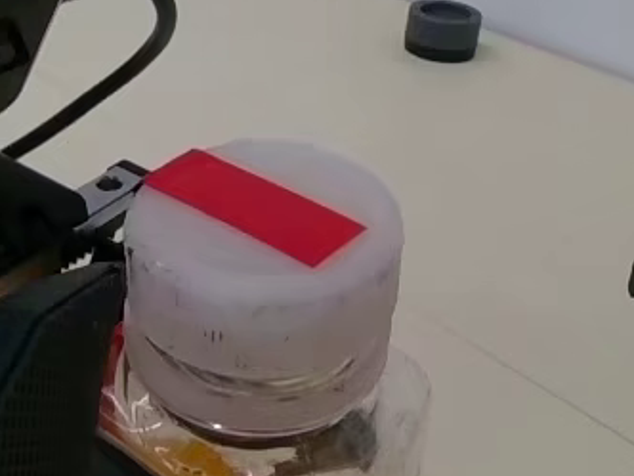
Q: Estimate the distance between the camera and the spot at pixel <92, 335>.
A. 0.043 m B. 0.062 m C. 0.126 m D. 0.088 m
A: D.
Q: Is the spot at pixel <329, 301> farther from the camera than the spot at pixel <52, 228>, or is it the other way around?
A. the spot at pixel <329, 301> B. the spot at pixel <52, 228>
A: B.
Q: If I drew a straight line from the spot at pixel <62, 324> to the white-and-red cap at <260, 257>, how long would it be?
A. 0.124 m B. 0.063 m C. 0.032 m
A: C.
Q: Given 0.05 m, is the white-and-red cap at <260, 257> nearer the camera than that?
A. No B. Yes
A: A.
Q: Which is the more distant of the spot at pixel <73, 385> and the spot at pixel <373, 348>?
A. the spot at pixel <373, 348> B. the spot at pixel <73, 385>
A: A.
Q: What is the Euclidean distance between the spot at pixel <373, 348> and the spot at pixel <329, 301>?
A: 0.018 m
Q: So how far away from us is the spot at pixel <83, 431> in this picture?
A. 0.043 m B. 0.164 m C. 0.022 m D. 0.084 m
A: D.
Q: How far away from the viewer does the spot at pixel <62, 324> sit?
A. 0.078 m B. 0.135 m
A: A.
